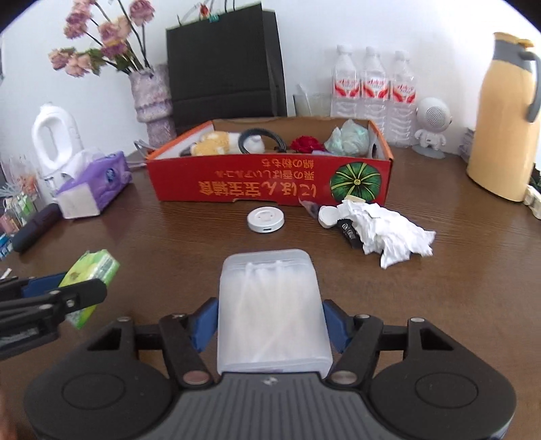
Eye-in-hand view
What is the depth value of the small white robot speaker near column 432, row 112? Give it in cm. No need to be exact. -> I'd say 39cm.
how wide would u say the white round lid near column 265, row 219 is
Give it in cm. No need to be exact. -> It's about 4cm across.
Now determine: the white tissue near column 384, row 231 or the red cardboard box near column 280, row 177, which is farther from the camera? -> The red cardboard box is the more distant one.
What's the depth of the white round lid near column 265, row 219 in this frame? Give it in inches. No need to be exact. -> The white round lid near column 265, row 219 sits about 11in away.
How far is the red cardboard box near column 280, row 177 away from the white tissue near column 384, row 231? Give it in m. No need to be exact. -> Straight line: 0.13m.
